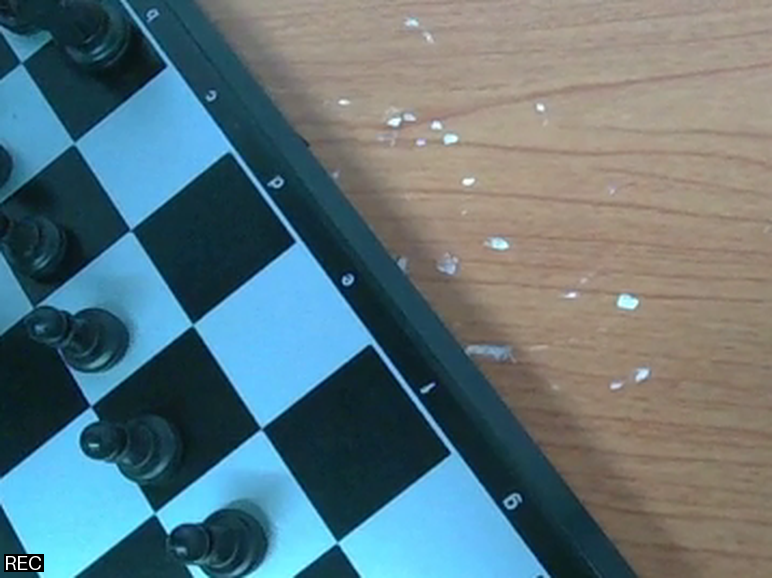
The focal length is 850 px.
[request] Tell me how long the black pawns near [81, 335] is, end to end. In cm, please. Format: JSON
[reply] {"value_cm": 2.2}
